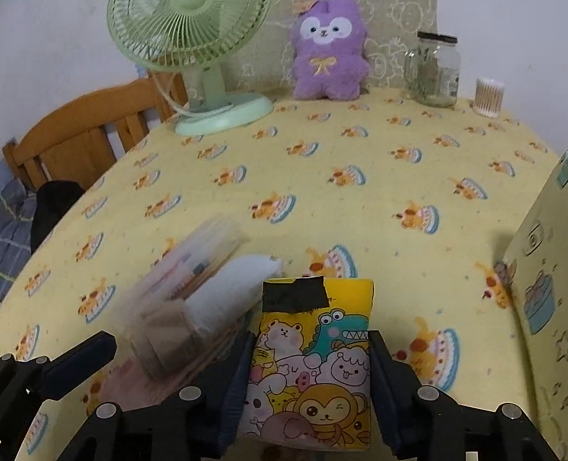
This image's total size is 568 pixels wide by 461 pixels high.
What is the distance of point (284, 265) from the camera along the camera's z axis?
18.6 centimetres

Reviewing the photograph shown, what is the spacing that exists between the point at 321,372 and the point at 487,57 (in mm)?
666

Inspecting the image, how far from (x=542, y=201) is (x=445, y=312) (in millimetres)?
85

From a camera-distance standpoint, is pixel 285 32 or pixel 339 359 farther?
pixel 285 32

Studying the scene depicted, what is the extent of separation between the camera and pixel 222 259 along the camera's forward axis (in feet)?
0.639

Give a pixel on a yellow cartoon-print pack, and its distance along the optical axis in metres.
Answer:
(311,366), 0.097 metres

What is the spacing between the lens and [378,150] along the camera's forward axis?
0.980ft

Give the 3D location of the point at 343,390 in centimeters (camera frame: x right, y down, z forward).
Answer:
(2.0, 5.5, 8.7)

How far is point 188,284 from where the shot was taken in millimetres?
170

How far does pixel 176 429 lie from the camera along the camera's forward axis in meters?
0.057

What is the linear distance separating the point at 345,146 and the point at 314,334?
253mm

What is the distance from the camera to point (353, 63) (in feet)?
1.403

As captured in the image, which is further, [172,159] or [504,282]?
[172,159]

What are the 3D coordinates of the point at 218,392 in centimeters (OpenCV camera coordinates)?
(-2.1, 4.7, 7.5)

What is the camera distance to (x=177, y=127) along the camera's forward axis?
0.447 metres

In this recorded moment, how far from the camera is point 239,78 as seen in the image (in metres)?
0.577

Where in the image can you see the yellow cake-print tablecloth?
(358, 207)

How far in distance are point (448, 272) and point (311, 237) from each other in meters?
0.097

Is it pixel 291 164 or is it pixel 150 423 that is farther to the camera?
pixel 291 164
